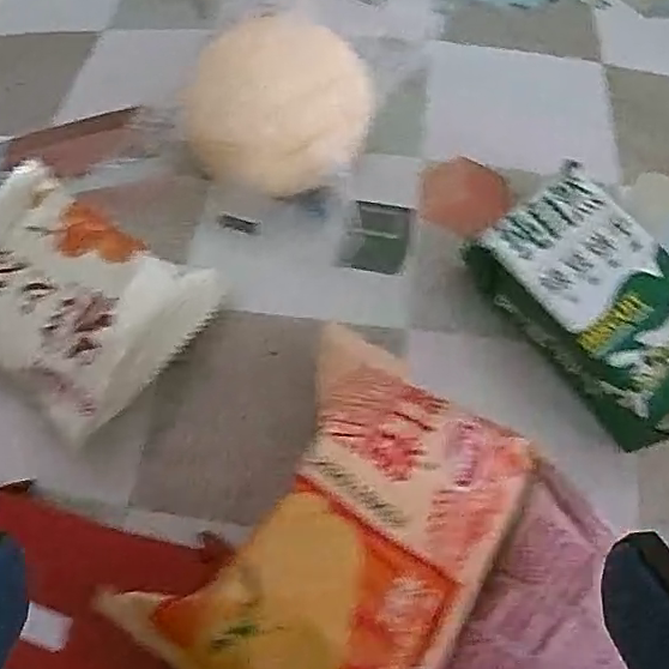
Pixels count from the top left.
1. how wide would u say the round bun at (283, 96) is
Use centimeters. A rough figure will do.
Roughly 5 cm.
